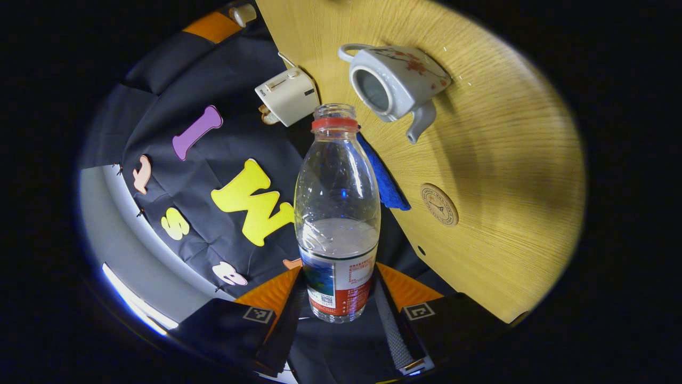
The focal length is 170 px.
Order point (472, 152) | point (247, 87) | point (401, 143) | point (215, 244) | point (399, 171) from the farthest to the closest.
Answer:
point (215, 244)
point (247, 87)
point (399, 171)
point (401, 143)
point (472, 152)

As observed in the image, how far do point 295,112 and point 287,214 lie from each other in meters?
0.439

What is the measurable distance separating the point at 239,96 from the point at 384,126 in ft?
2.186

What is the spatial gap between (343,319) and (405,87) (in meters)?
0.209

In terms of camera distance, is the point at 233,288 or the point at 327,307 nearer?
the point at 327,307

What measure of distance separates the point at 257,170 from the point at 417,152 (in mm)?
602

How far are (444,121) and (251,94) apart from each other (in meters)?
0.741

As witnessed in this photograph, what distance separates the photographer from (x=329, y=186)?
95 millimetres

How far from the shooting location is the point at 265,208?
2.144ft

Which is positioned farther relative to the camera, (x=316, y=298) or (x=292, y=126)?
(x=292, y=126)

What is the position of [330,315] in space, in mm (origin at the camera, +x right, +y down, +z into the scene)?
(-8, 118, 114)

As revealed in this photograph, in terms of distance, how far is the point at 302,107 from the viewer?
1.436 feet

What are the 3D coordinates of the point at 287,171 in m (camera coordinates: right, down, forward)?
(-0.203, -0.109, 0.635)

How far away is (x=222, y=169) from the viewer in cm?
61.7

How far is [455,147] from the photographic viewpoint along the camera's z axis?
154mm

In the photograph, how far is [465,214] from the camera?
8.23 inches

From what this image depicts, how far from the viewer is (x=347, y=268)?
0.098 m

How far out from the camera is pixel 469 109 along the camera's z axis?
0.324ft

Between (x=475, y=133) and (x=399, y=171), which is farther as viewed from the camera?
(x=399, y=171)

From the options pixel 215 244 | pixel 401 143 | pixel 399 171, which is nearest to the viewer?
pixel 401 143

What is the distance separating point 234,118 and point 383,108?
2.471 feet

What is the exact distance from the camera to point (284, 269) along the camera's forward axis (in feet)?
2.398

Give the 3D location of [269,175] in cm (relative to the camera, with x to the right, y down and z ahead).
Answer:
(-28.3, -9.4, 63.4)
